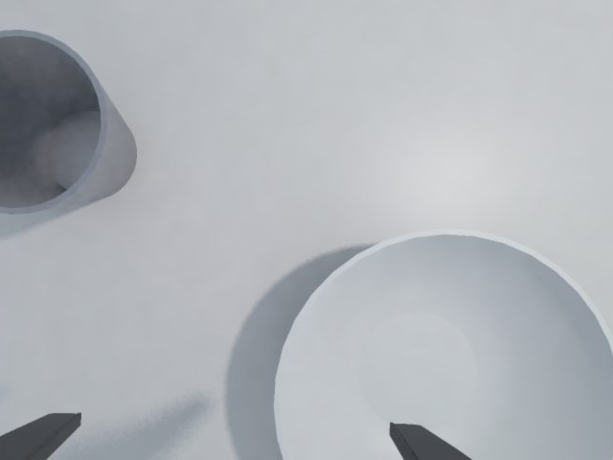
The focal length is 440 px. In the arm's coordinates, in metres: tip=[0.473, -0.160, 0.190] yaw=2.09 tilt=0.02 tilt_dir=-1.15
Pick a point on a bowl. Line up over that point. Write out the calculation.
Bowl: at (450, 356)
Spot straight below the gripper: (258, 325)
Gap right in the image ≈ 0.124 m
Gap up in the image ≈ -0.015 m
Image right, in the arm's axes = (cos(yaw), sin(yaw)) = (cos(2.09), sin(2.09)) = (-0.496, 0.868)
Image up, in the arm's axes = (-sin(yaw), cos(yaw)) = (-0.868, -0.496)
Move = gap right × image right + gap up × image up = 0.124 × (-0.496, 0.868) + (-0.015) × (-0.868, -0.496) = (-0.048, 0.115) m
Target = tip + move = (0.473, -0.160) + (-0.048, 0.115) = (0.425, -0.045) m
Length of the move = √((-0.048)² + 0.115²) = 0.125 m
Lined up already (within 0.02 m)? 0.125 ≥ 0.02, so no
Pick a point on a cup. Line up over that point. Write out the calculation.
Cup: at (25, 126)
Spot straight below the gripper: (258, 325)
Gap right in the image ≈ -0.145 m
Gap up in the image ≈ 0.121 m
Image right, in the arm's axes = (cos(yaw), sin(yaw)) = (cos(2.09), sin(2.09)) = (-0.496, 0.868)
Image up, in the arm's axes = (-sin(yaw), cos(yaw)) = (-0.868, -0.496)
Move = gap right × image right + gap up × image up = -0.145 × (-0.496, 0.868) + 0.121 × (-0.868, -0.496) = (-0.033, -0.186) m
Target = tip + move = (0.473, -0.160) + (-0.033, -0.186) = (0.440, -0.346) m
Length of the move = √((-0.033)² + (-0.186)²) = 0.189 m
Lined up already (within 0.02 m)? 0.189 ≥ 0.02, so no
